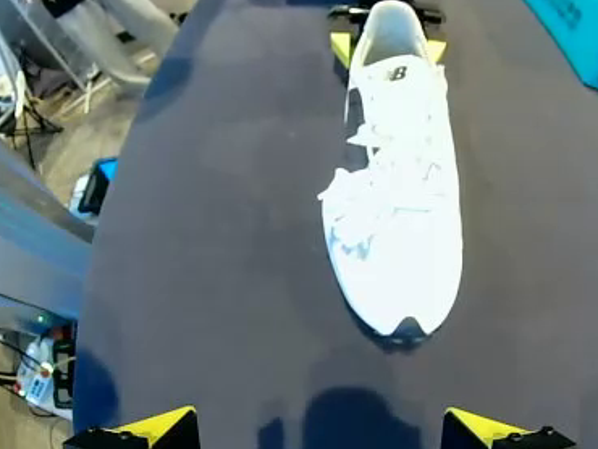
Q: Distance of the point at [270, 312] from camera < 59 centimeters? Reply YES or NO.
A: YES
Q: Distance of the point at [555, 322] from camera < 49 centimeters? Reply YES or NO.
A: YES
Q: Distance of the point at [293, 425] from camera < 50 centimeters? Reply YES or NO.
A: YES
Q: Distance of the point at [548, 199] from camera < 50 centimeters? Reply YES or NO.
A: YES
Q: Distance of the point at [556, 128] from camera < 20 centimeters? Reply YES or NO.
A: NO
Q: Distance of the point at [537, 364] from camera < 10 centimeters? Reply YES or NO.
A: NO
